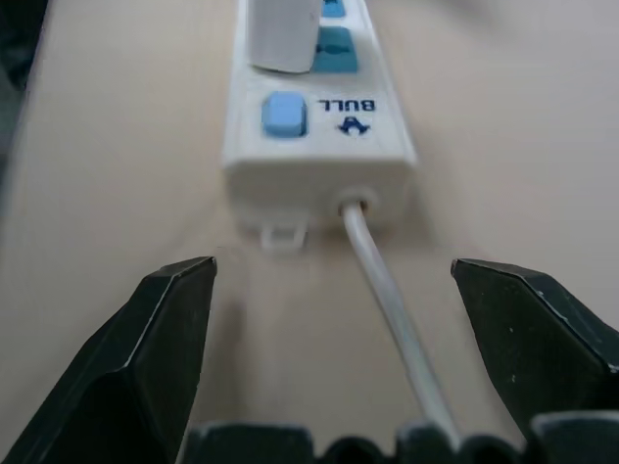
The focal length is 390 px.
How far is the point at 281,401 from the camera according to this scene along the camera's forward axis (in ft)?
0.34

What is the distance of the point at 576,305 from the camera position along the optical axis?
69 mm

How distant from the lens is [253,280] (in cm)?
12.5

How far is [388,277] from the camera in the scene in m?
0.11

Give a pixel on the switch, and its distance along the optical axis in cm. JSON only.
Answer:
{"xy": [285, 114], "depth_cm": 11.3}

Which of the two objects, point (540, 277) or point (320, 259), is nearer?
point (540, 277)

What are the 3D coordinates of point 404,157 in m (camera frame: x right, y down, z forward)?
(0.027, -0.021, 0.110)

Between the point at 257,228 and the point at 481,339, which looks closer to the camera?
the point at 481,339

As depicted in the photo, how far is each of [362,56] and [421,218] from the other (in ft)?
0.20

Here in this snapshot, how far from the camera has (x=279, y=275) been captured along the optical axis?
0.13 meters

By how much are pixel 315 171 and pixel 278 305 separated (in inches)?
1.69

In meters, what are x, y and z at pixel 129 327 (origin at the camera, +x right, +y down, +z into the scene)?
(-0.030, 0.016, 0.064)

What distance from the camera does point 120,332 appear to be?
63 mm

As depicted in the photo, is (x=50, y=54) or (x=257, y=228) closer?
(x=257, y=228)

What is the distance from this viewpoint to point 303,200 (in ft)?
0.38

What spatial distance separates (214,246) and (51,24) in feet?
0.55

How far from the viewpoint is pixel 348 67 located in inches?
5.29

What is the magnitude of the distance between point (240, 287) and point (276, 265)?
0.55 inches
